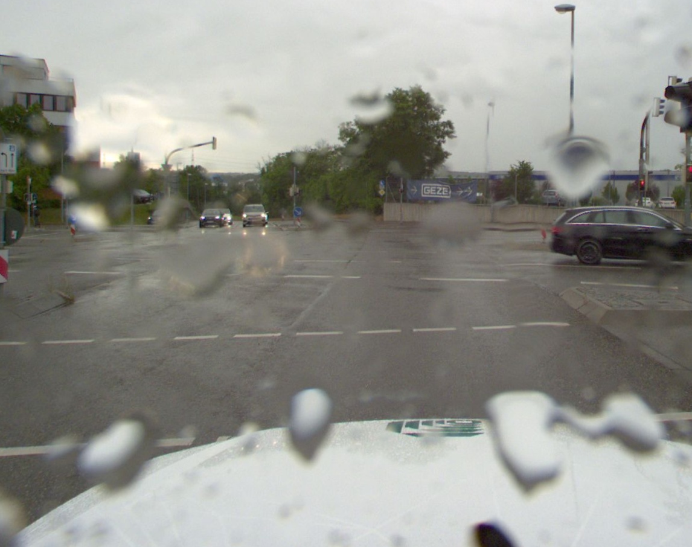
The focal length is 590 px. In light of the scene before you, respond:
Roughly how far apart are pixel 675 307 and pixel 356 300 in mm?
4610

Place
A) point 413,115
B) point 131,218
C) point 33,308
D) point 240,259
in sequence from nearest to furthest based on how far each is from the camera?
point 33,308, point 240,259, point 413,115, point 131,218

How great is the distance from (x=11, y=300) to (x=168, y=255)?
10.4 meters

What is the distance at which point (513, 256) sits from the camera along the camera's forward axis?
15.6m

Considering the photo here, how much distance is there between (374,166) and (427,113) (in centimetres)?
753

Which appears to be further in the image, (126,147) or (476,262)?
(126,147)

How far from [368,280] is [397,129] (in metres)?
36.1

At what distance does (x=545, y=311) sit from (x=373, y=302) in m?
2.61

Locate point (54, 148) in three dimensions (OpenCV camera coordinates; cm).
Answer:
(-2683, -1183, 5822)

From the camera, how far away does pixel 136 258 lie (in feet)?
62.9

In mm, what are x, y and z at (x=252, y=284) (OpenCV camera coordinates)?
(-1757, 158, 12018)

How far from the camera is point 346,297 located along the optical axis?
9723 mm

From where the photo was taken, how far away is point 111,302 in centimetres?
1018

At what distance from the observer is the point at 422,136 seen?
46.7 m

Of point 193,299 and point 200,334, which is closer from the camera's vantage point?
point 200,334

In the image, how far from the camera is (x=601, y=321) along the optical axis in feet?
23.3

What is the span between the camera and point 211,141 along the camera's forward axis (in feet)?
141

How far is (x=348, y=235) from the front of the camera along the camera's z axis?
28.1 metres

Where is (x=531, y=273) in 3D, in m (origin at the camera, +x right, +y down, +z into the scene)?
(3.92, 0.00, 11.91)

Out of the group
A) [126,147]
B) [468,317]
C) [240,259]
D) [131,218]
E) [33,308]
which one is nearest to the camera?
[468,317]

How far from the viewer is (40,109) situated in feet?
211

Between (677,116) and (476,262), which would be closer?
(677,116)

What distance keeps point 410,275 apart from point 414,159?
36.3 meters
